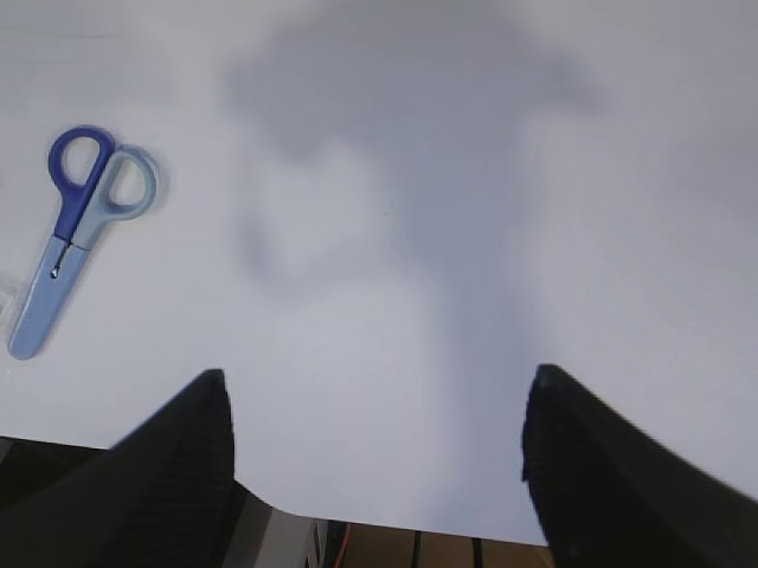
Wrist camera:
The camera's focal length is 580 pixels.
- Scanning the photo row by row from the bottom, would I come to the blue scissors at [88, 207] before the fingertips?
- no
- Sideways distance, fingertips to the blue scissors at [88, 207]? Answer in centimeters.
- 13.6 cm to the left
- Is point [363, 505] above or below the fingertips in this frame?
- below
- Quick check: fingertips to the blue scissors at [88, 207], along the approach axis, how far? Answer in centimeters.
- 17.3 cm
